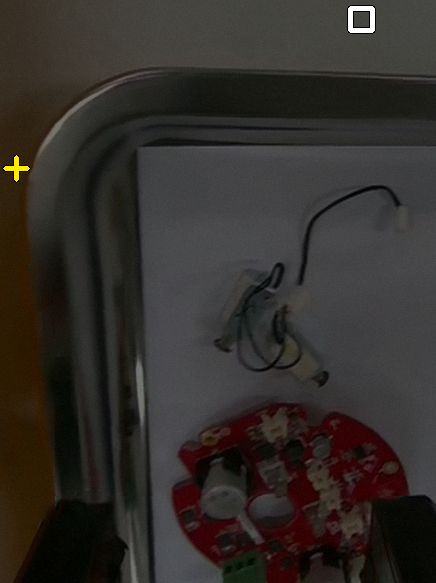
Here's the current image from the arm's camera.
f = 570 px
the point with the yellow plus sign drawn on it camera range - 17.7 centimeters
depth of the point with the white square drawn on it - 16.7 centimeters
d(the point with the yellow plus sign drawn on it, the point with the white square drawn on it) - 11.6 centimeters
